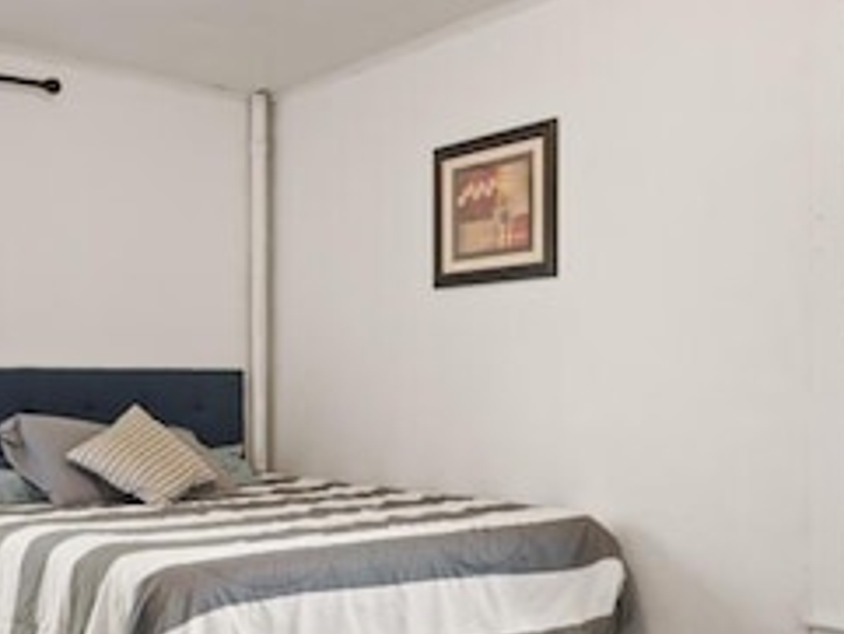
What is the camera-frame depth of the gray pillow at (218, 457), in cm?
420.3
